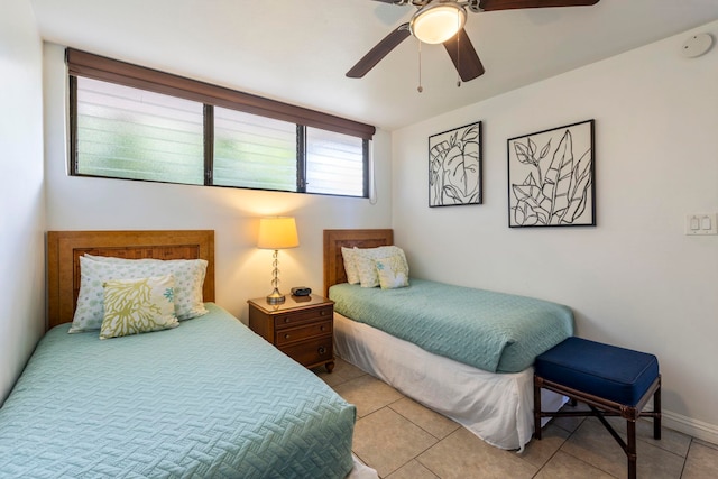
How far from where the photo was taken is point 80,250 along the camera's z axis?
206 centimetres

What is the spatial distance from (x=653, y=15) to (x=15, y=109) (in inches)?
126

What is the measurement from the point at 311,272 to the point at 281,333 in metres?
0.83

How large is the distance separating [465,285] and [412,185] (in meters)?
1.25

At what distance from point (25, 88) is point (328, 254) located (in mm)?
2290

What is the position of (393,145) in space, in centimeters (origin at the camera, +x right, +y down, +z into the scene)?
(41, -114, 377)

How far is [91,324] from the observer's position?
1771 millimetres

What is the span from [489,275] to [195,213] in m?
2.57

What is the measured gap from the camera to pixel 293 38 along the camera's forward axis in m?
1.91

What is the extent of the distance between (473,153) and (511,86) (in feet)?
1.95

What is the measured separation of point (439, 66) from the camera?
222 cm

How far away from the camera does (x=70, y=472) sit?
765 millimetres

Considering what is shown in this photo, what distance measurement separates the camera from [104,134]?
223 cm

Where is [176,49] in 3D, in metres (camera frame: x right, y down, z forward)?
(-1.19, -1.23, 2.03)

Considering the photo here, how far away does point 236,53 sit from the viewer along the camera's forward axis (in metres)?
2.06

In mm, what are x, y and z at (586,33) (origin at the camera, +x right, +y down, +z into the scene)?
(1353, -1229, 1858)

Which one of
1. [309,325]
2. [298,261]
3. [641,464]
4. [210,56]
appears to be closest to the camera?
[641,464]

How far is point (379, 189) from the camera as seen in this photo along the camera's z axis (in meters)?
3.67

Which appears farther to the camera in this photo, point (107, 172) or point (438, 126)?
point (438, 126)

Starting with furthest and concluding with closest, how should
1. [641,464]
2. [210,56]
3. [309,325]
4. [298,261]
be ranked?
[298,261], [309,325], [210,56], [641,464]

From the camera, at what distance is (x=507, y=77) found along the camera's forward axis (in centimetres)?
241

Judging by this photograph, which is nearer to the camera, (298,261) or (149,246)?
(149,246)
